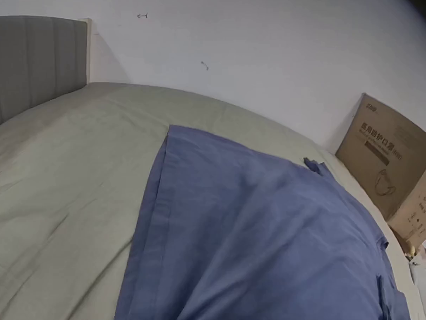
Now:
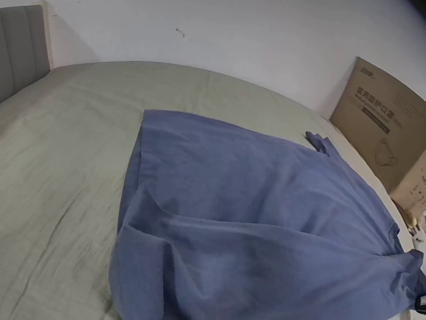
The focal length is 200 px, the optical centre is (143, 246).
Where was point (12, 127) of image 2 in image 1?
[57, 122]
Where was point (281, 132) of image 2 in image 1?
[283, 155]
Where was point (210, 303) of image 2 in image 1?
[211, 249]
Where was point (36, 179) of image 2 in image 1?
[81, 158]
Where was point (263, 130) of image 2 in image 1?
[266, 152]
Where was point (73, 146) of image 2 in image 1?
[112, 142]
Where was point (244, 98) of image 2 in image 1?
[254, 127]
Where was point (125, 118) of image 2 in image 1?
[154, 129]
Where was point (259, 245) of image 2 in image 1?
[252, 221]
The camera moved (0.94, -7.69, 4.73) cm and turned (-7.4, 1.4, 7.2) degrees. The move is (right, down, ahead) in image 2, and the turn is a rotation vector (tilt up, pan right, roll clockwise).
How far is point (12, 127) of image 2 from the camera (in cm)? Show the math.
Match in image 1: (57, 122)
Lens distortion: too large to triangulate
Depth ≈ 29.6 cm
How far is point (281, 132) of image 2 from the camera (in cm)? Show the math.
Match in image 1: (283, 155)
Lens distortion: too large to triangulate
Depth ≈ 34.6 cm
